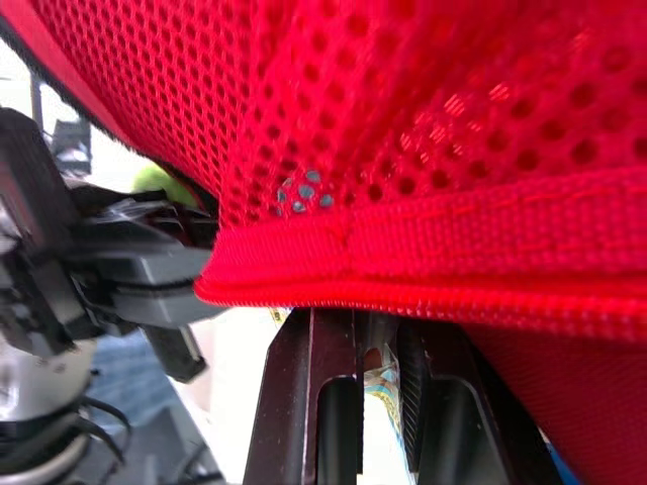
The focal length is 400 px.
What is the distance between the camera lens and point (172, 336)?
14.2 centimetres

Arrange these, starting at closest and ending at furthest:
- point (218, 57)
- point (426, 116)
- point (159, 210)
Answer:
point (426, 116) → point (218, 57) → point (159, 210)

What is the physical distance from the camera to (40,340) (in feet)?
0.398

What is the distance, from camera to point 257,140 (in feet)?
0.242

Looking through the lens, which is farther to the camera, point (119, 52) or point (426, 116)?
point (119, 52)

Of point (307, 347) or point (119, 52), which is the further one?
point (119, 52)

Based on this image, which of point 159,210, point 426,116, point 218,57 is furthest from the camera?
point 159,210

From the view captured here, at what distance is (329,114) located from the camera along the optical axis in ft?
0.213

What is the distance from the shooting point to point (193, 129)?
0.325 ft

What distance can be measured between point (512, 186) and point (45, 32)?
13.7 centimetres

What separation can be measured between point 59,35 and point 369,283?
0.120m

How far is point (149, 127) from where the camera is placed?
0.112 m

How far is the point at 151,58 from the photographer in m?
0.097

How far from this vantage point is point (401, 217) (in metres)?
0.061

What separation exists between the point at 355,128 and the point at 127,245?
71 mm

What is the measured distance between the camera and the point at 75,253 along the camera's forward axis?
0.368 feet

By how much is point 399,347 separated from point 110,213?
9.8 centimetres

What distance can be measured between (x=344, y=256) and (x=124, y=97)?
88mm

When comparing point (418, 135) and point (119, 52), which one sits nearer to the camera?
point (418, 135)

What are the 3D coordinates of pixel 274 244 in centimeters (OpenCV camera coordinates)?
(-0.9, 0.0, 7.4)

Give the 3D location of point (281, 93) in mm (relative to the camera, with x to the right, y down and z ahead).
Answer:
(-8, -27, 69)

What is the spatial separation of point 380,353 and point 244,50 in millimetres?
66

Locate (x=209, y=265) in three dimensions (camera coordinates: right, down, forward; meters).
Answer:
(-0.024, 0.004, 0.084)
